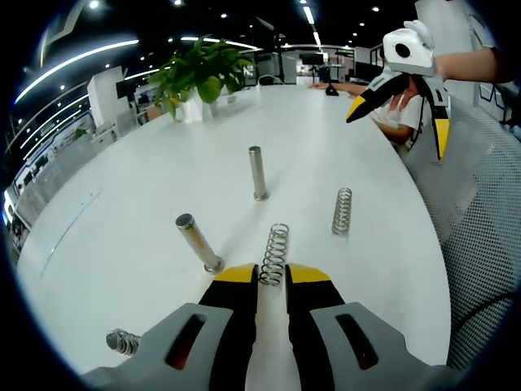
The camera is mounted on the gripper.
### With pixel x growing to the right, is the x of the spring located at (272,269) minus the x of the potted plant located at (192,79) negative or positive?
positive

### Would a stick that only spans the distance from the camera to the potted plant be long enough to touch the spring from the camera?
yes

### If this image were a map with north pointing down, which of the potted plant or the spring would lie further north?
the spring

### After rotating the image 180 degrees, is the spring on the left or right of the potted plant?
left

### In a depth map coloured red for near and blue for far, would the potted plant be redder than the spring?
no

